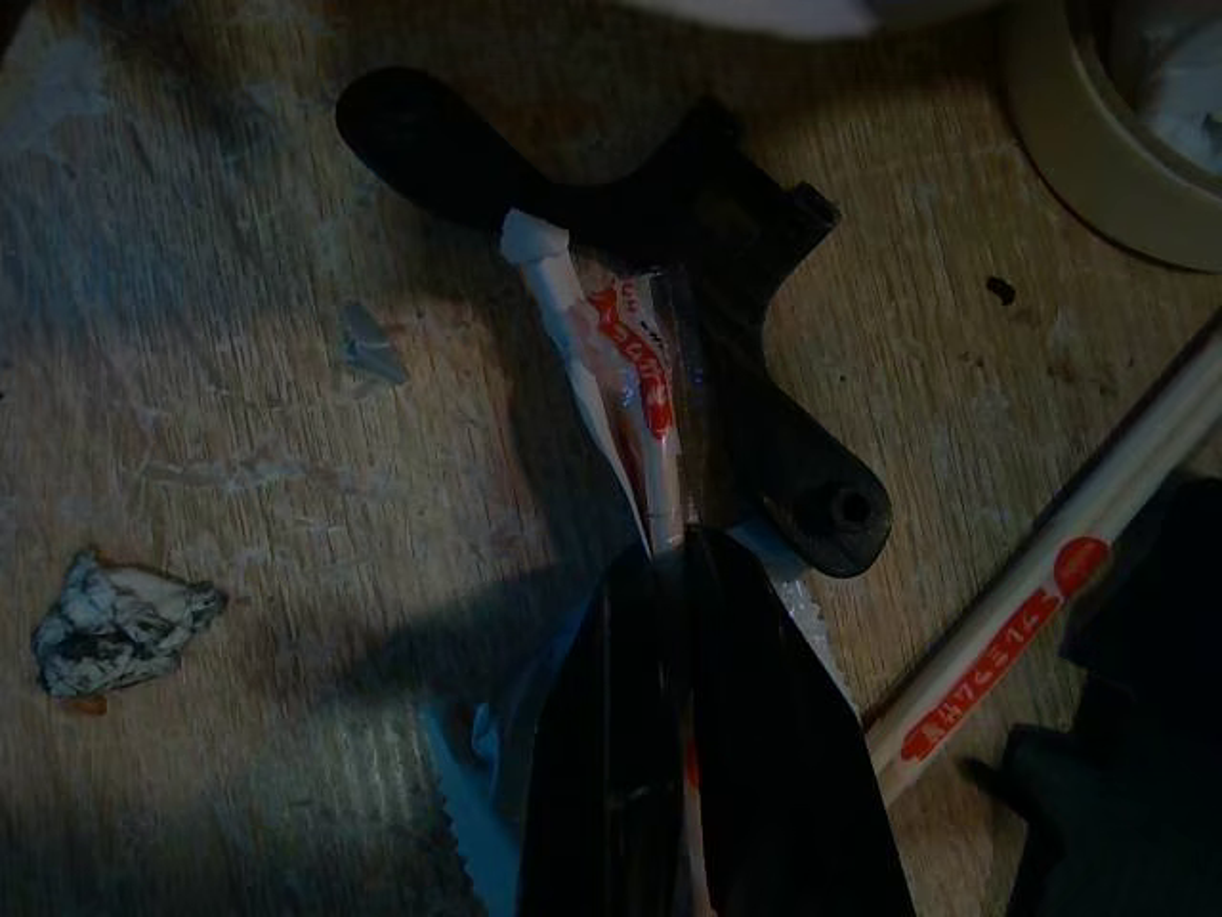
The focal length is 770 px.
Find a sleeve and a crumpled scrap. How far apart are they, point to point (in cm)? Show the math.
Sleeve: at (1032, 612), depth ~ 14.8 cm
Crumpled scrap: at (115, 619), depth ~ 13.5 cm
Offset across the image ~ 16.8 cm
Depth offset = 14.8 - 13.5 = 1.3 cm
Distance = sqrt(offset across the image**2 + depth offset**2) = sqrt(16.8**2 + 1.3**2) = 16.9 cm
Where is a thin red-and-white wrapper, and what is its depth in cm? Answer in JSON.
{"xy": [615, 373], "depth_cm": 10.1}
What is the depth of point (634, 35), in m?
0.156
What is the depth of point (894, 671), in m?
0.149
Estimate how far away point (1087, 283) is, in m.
0.158
